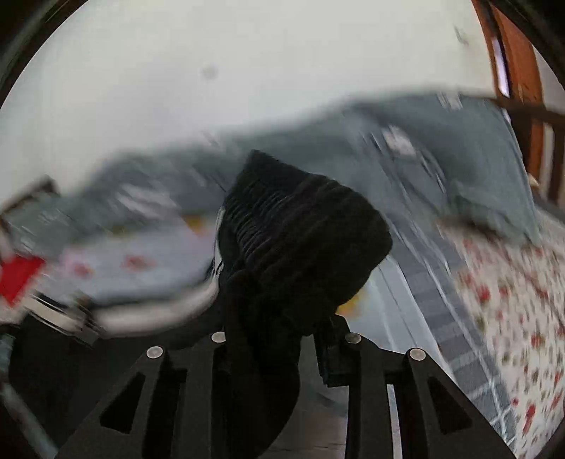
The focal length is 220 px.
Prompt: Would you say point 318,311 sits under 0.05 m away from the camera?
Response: no

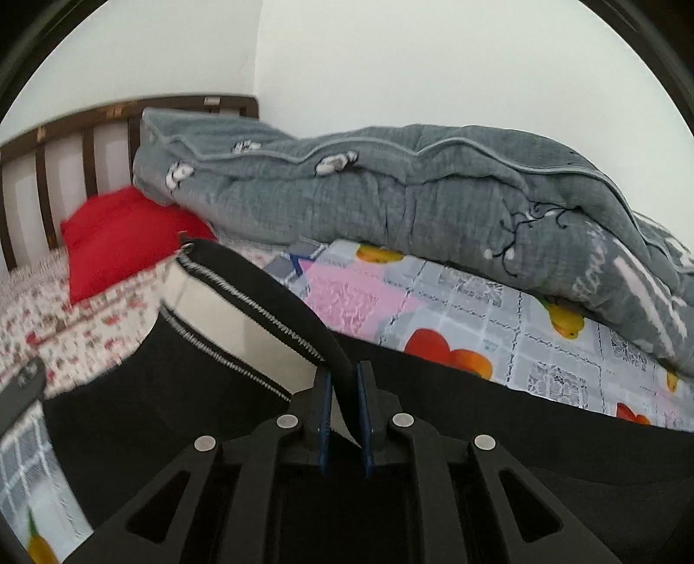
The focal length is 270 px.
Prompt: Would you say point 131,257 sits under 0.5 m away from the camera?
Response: yes

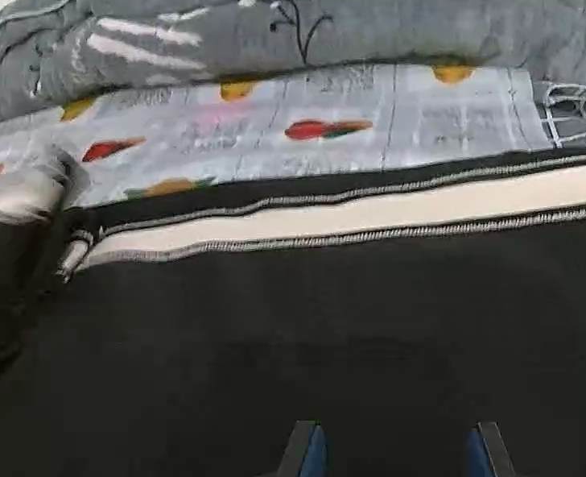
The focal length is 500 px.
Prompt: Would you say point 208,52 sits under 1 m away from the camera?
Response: yes

